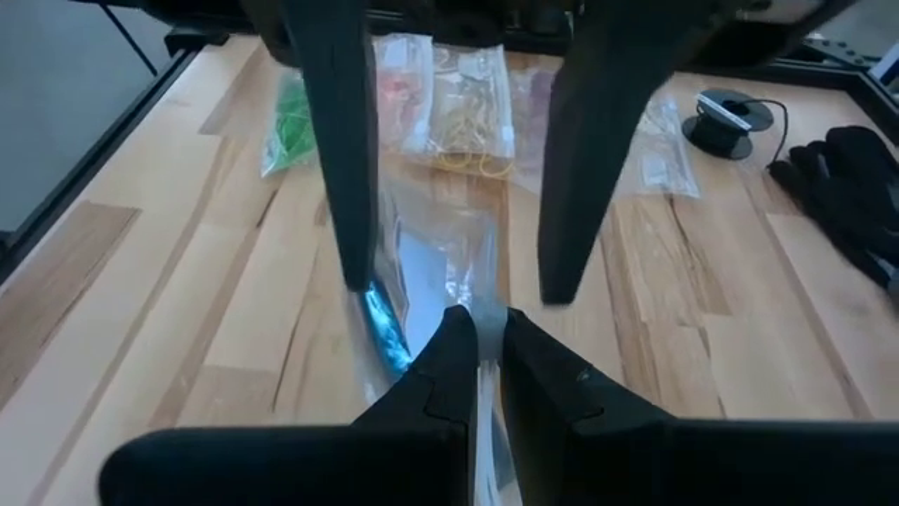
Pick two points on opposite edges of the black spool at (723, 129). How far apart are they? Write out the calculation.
Real size ~ 6.7 cm
Endpoints: (709, 153), (745, 95)
Size in the image = sqrt((745 - 709)**2 + (153 - 95)**2) = 68 px
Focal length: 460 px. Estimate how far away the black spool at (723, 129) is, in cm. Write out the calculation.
Depth = focal length * real size / size in the image = 460 * 6.7 / 68 = 45.3 cm
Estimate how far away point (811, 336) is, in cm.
30.5
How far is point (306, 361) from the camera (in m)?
0.265
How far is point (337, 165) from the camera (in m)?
0.089
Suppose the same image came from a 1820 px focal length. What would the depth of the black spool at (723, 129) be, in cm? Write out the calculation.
Depth = focal length * real size / size in the image = 1820 * 6.7 / 68 = 179.3 cm
